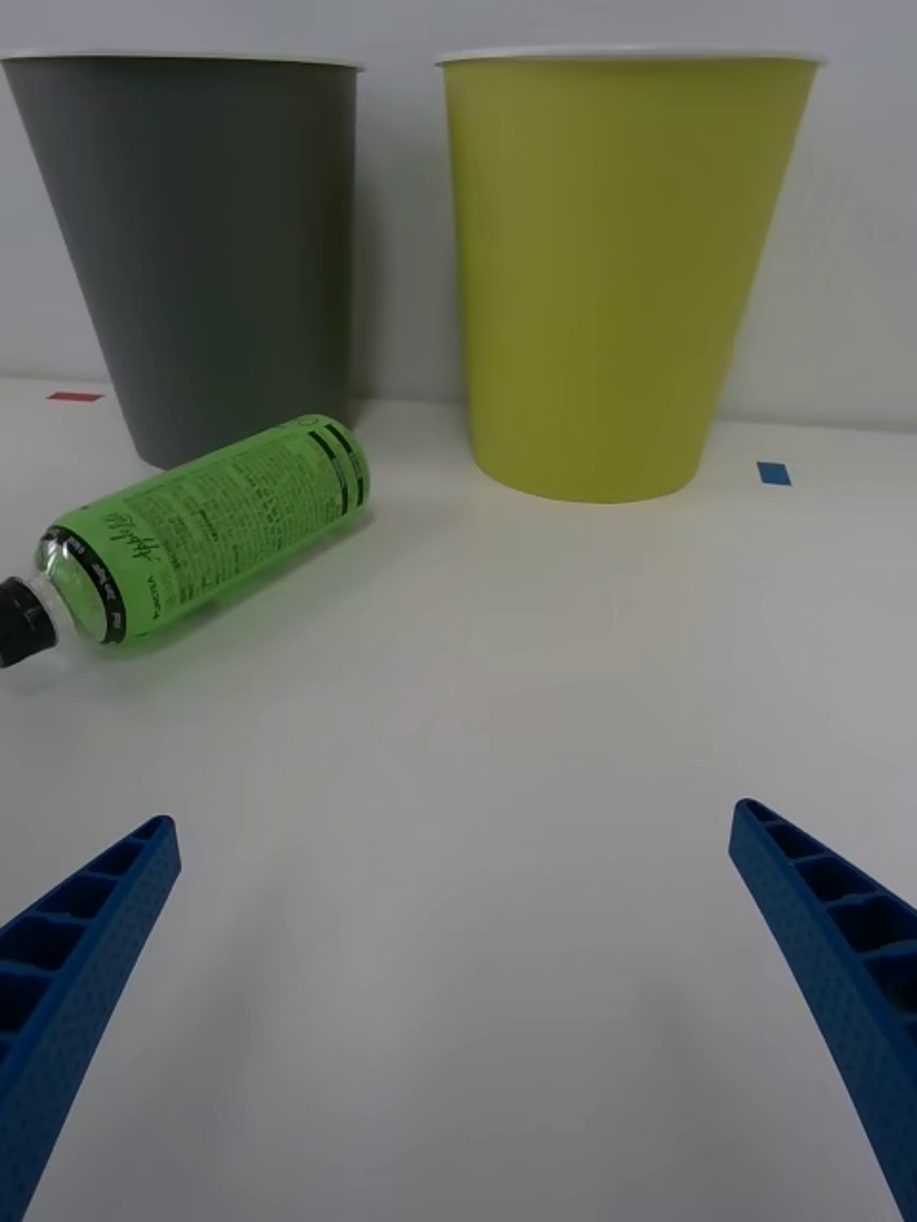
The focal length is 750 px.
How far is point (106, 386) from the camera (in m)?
0.663
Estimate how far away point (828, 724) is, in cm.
30.0
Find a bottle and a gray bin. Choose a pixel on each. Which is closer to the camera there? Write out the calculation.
Bottle: pixel (138, 562), depth ≈ 30.8 cm
Gray bin: pixel (209, 243), depth ≈ 41.3 cm
Comparison: 30.8 < 41.3
Closer: bottle
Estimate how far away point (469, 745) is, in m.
0.289
